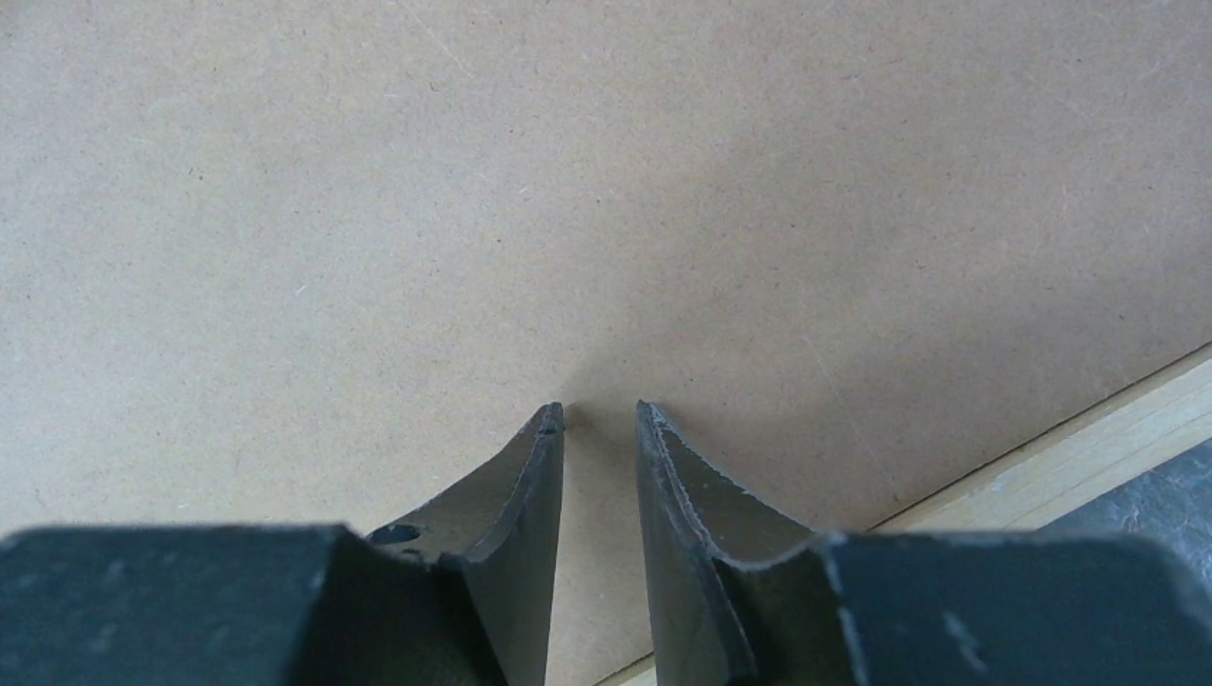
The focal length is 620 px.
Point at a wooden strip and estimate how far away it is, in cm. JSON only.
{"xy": [1146, 425], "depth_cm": 13.8}
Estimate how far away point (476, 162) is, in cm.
15.4
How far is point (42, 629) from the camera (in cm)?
3.1
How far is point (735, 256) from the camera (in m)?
0.148
